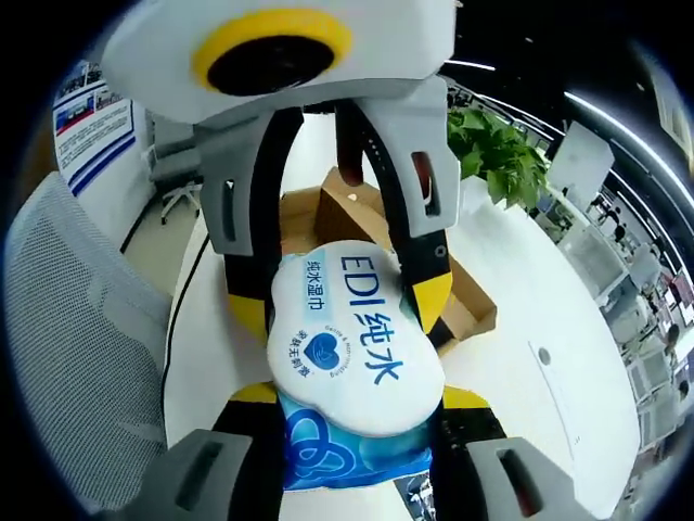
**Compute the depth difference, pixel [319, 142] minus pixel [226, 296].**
475 mm.

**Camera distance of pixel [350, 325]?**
94 mm.

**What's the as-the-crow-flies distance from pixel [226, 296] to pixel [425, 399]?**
286 mm.

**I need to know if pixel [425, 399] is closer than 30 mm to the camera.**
No.

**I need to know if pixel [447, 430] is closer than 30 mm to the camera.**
No.

